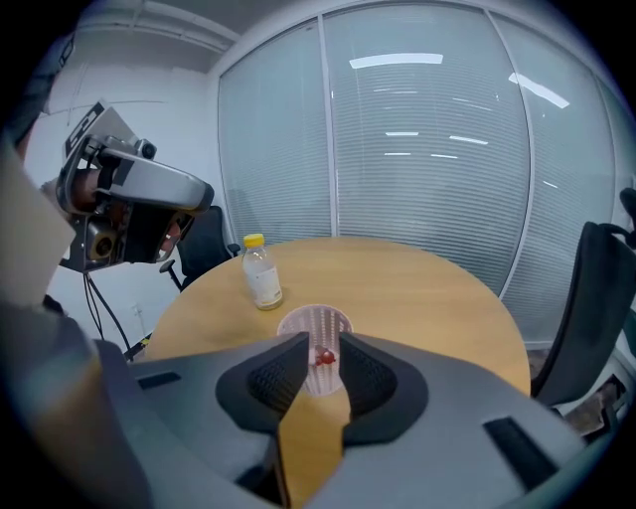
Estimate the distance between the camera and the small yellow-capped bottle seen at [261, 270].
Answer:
0.299 m
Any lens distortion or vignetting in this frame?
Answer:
Yes, fisheye distortion with dark corners
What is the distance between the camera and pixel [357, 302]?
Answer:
0.347 m
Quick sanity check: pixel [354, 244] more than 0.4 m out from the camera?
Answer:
yes
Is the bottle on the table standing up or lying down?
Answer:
It's standing upright.
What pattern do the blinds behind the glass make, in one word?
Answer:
Stripes
